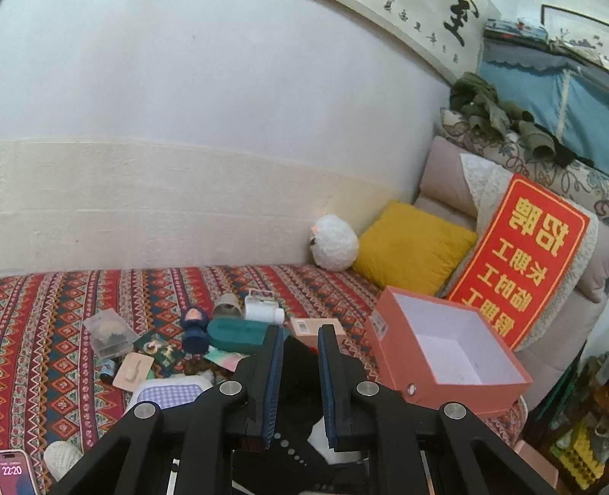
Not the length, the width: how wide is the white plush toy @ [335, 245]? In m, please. 0.157 metres
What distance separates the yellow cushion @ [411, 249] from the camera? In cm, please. It's roughly 87.7 centimetres from the lens.
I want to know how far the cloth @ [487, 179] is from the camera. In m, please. About 0.772 metres.
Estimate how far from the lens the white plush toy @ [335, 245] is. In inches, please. Approximately 33.9 inches.
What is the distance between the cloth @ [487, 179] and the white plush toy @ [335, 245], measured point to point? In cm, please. Roughly 56.5 centimetres.
